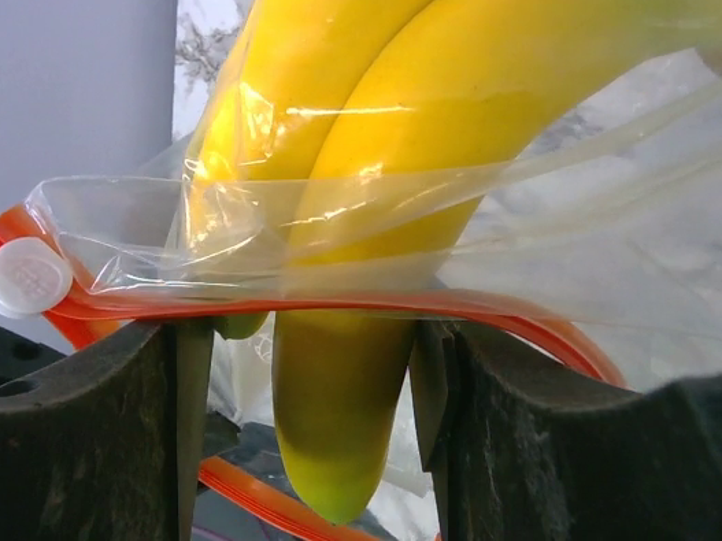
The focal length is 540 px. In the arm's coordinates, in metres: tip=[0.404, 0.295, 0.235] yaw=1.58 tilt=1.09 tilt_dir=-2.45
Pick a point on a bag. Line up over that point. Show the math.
Bag: pixel (388, 163)
Going straight down, the gripper lands at: (629, 215)
Offset right in the picture: about 0.045 m, after correcting for the viewing angle (in raw pixels, the point is left of the landing spot)
Offset up in the picture: about 0.034 m
Picture right, in the arm's axes = (cos(yaw), sin(yaw)) = (cos(1.58), sin(1.58)) = (-0.009, 1.000)
Picture up, in the arm's axes = (-sin(yaw), cos(yaw)) = (-1.000, -0.009)
Move = offset right * picture right + offset up * picture up = 0.045 * (-0.009, 1.000) + 0.034 * (-1.000, -0.009) = (-0.034, 0.045) m
Goal = tip + move = (0.404, 0.295) + (-0.034, 0.045) = (0.370, 0.340) m
Distance to move = sqrt((-0.034)^2 + 0.045^2) = 0.056 m
Already lined up (within 0.02 m)? 0.056 >= 0.02, so no
